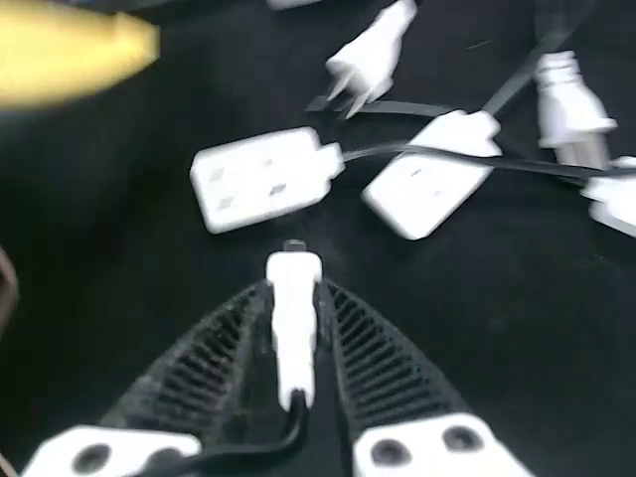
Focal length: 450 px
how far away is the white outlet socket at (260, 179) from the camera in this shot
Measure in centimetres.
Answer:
17.9 centimetres, roughly.
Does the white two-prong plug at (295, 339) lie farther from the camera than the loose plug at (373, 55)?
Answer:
No.
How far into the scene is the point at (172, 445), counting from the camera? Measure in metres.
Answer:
Maybe 0.074 metres.
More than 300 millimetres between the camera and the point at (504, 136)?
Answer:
No.
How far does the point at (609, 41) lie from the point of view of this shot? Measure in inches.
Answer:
Estimated at 8.1 inches.
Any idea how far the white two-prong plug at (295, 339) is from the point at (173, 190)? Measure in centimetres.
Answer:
About 10.3 centimetres.
